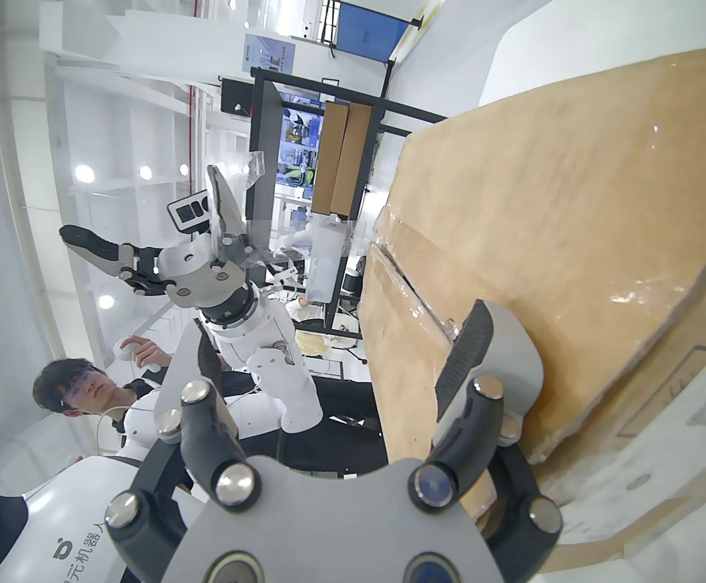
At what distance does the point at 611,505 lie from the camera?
0.099 meters

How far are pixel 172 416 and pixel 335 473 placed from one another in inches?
33.39

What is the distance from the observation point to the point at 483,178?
12.8cm

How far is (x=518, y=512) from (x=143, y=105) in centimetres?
507.2

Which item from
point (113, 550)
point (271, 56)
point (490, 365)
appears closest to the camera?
point (490, 365)

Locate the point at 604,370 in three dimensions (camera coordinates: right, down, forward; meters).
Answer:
(0.067, 0.022, 0.068)

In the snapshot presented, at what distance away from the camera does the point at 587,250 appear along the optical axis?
73mm

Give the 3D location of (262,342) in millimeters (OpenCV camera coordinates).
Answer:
(-117, 73, 356)

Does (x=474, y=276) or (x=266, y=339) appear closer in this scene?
(x=474, y=276)

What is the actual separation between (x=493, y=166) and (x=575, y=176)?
0.153 ft

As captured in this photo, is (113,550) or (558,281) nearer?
(558,281)

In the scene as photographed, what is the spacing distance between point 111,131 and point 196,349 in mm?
4501

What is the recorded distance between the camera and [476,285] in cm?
12.5

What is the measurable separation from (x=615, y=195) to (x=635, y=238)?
0.042 ft

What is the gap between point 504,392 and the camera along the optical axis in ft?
0.250

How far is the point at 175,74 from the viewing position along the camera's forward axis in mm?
2955

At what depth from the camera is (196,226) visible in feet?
0.960

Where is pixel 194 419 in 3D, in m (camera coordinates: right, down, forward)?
(-0.041, 0.035, 0.070)

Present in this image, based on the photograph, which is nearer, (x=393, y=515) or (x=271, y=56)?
(x=393, y=515)

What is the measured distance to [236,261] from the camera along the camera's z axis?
24.5 cm

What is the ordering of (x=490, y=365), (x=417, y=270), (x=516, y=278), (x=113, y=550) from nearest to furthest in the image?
(x=490, y=365)
(x=516, y=278)
(x=417, y=270)
(x=113, y=550)

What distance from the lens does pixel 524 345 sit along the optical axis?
79mm

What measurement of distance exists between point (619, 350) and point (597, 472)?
4.9 cm
